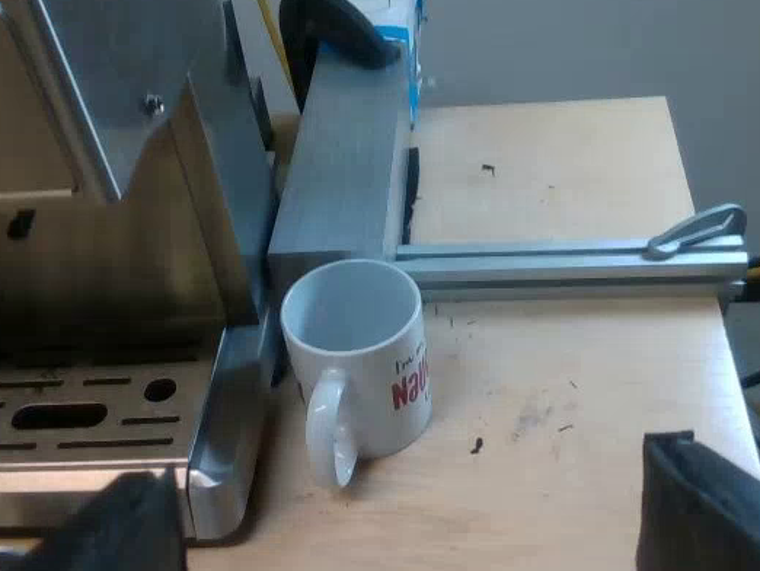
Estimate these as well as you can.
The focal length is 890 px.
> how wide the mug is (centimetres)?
Looks like 7.4cm.
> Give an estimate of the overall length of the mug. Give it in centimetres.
It's about 12.1cm long.
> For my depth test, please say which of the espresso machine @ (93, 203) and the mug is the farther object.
the mug
